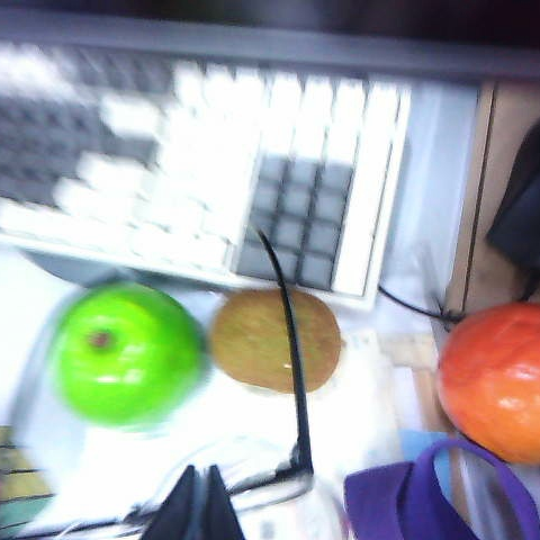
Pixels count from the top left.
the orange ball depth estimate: 8.7 in
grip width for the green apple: 3.0 in
